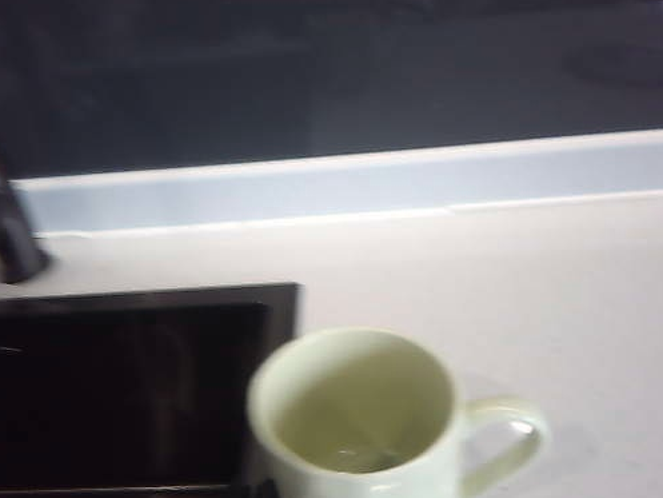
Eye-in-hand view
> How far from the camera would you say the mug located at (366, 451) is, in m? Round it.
About 0.32 meters
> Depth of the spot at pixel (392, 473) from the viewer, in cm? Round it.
About 22 centimeters
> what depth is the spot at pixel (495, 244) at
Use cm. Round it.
About 51 centimeters
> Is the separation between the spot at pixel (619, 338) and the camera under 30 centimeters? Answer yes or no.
No
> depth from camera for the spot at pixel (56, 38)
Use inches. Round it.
About 20 inches
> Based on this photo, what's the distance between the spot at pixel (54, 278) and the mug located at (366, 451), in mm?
About 348 millimeters
